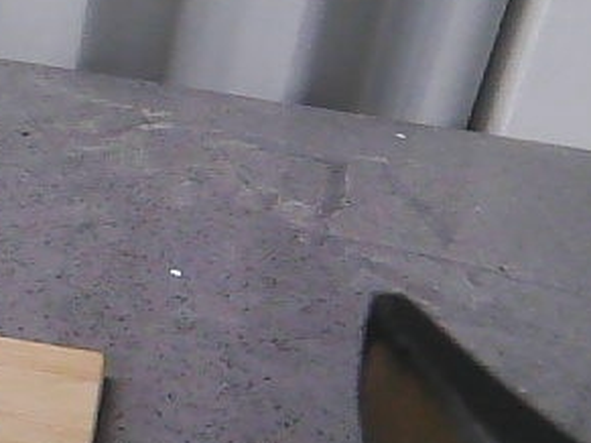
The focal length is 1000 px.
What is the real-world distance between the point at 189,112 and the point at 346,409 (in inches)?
11.60

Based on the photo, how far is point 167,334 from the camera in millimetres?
472

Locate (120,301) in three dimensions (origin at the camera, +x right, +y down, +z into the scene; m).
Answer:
(-0.084, 0.039, 0.484)

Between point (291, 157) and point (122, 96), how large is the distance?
12.9 cm

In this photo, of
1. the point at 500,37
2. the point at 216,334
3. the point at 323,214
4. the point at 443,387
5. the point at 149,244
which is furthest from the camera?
the point at 500,37

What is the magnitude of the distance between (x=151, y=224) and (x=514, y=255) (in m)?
0.215

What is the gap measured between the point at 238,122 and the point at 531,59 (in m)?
0.215

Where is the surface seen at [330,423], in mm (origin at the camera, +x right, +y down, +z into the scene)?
(14, 85, 447)

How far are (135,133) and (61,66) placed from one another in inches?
4.95

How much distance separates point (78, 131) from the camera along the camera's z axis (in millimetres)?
629

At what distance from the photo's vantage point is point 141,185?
1.919ft

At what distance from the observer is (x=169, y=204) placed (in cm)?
57.4

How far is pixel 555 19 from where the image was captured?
71.9 centimetres

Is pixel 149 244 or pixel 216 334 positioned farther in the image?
pixel 149 244

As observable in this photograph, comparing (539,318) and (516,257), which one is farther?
(516,257)

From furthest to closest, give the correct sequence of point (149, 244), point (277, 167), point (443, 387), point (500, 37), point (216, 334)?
point (500, 37), point (277, 167), point (149, 244), point (216, 334), point (443, 387)

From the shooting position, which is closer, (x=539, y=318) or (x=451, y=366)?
(x=451, y=366)

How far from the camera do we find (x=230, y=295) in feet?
1.677

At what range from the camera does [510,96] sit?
2.463 ft

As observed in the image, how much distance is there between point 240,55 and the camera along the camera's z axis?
2.446 feet

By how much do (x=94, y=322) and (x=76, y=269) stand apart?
0.041m

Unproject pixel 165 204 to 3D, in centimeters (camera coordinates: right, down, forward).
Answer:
(-7.4, -0.9, 57.3)

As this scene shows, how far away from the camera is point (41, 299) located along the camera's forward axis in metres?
0.471
